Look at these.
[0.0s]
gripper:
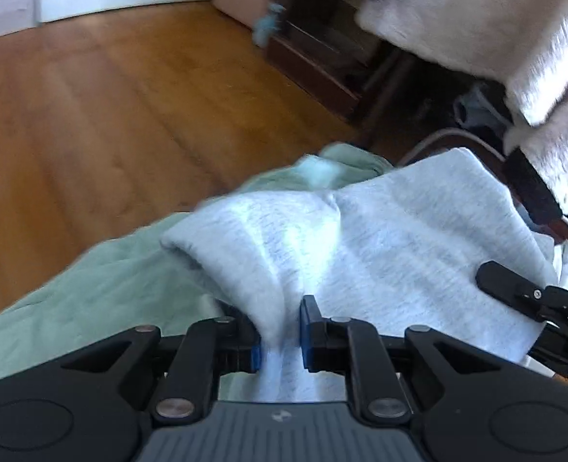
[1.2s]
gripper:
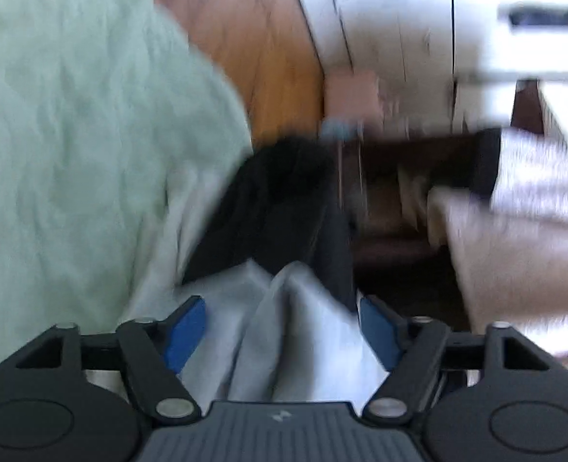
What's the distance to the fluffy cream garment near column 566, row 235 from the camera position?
53.8 cm
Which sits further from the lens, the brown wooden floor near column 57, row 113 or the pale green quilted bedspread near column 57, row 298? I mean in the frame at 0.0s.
The brown wooden floor
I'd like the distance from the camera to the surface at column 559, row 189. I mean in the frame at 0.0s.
37.3 cm
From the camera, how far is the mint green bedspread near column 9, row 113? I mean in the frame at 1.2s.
16.3 cm
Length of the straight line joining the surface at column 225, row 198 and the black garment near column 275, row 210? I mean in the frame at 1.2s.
4.8 cm
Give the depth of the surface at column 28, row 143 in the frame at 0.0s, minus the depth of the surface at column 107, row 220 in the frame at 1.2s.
30.1 cm
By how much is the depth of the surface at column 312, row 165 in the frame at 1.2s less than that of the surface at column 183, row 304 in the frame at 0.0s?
15.1 cm
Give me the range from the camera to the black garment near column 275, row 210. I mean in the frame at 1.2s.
27.4 cm
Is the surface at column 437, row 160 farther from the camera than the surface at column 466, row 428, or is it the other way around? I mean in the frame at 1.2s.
The surface at column 437, row 160
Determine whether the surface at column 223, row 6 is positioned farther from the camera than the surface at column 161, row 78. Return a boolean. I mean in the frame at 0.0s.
True
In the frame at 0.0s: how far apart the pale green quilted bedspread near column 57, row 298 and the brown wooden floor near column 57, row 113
43.2 cm
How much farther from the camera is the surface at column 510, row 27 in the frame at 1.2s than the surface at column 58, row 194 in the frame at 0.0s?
51.1 cm
